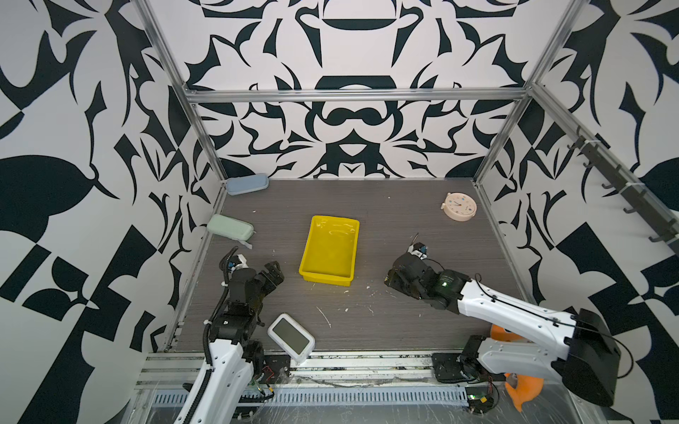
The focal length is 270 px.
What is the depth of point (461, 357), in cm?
67.6
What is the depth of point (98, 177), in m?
0.622
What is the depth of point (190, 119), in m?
1.010
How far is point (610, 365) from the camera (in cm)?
43.2
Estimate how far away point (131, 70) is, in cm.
72.9
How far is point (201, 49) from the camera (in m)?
0.857
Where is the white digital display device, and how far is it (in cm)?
(299, 345), 75.7 cm
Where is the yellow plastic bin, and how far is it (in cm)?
(329, 255), 97.3 cm
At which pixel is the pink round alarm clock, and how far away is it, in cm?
(458, 207), 110.0 cm
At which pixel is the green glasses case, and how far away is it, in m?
(222, 225), 1.041 m
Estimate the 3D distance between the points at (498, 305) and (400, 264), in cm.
20.4
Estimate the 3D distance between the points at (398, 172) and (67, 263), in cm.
113.3
